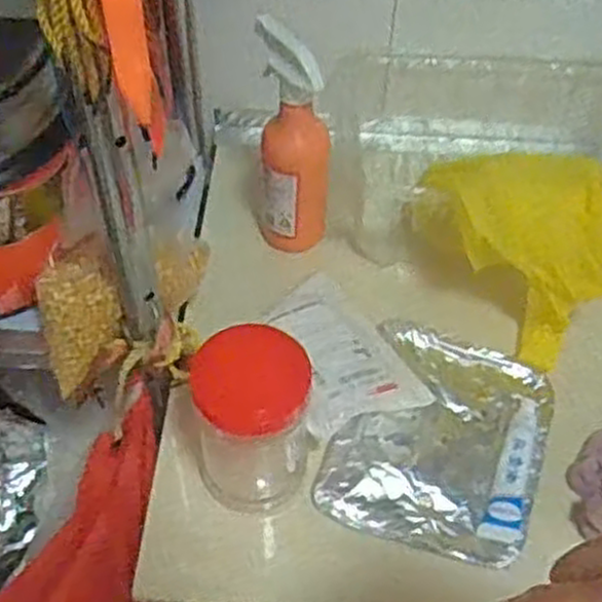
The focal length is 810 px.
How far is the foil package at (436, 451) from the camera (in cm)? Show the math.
Edge pixels: (328, 440), (533, 506)
Physical size ≈ 18.7 cm
Size in pixels = √((533 − 328)² + (506 − 440)²) = 215 px
Distance = focal length × physical size ÷ size in pixels = 810 × 18.7 ÷ 215 = 70.5 cm
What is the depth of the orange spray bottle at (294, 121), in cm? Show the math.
Edge pixels: (290, 30), (294, 252)
Physical size ≈ 21.0 cm
Size in pixels = √((294 − 290)² + (252 − 30)²) = 222 px
Distance = focal length × physical size ÷ size in pixels = 810 × 21.0 ÷ 222 = 76.6 cm
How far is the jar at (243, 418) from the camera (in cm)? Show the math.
Edge pixels: (250, 323), (250, 512)
Physical size ≈ 15.0 cm
Size in pixels = 512 − 323 = 189 px
Distance = focal length × physical size ÷ size in pixels = 810 × 15.0 ÷ 189 = 64.3 cm
